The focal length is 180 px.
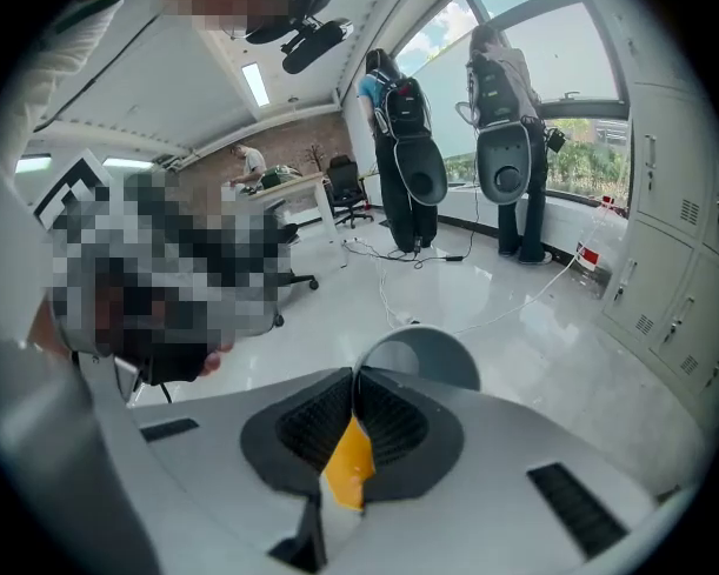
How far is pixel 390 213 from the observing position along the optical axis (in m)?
1.29

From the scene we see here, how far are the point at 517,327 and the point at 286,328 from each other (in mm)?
1125

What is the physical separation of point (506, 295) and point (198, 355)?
107.5cm

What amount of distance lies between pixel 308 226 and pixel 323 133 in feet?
7.07

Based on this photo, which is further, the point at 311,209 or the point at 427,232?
the point at 311,209

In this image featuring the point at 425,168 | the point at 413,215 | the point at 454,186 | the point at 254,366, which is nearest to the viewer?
the point at 254,366

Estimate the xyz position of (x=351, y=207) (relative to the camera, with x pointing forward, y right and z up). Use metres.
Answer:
(2.522, -0.122, 1.203)

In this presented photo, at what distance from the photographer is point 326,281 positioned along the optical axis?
1320 millimetres

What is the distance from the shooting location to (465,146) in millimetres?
1436

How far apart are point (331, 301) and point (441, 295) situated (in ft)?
2.09

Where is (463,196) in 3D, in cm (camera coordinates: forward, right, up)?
(145.3, 99.6, 86.4)

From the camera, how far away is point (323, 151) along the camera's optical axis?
3306 millimetres

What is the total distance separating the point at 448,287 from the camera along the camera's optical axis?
920 millimetres

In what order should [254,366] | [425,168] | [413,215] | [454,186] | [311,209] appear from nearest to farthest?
[254,366] → [425,168] → [413,215] → [454,186] → [311,209]

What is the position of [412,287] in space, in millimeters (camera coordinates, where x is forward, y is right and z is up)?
(1005, 307, -1)

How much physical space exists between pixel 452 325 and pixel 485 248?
86.2cm

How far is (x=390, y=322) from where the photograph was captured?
81.3 centimetres

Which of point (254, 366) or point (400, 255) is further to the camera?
point (400, 255)

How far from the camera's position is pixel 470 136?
1.31m

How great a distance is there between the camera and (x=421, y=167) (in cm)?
96.8

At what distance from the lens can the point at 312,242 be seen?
8.014 feet

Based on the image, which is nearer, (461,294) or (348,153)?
(461,294)

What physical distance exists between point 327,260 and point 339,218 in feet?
5.92
